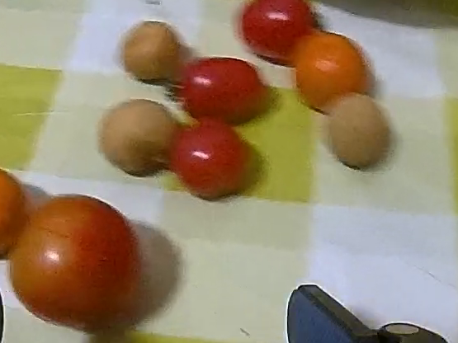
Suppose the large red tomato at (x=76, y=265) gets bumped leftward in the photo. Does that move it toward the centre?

No.

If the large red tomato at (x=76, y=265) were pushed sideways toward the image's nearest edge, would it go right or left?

Left.

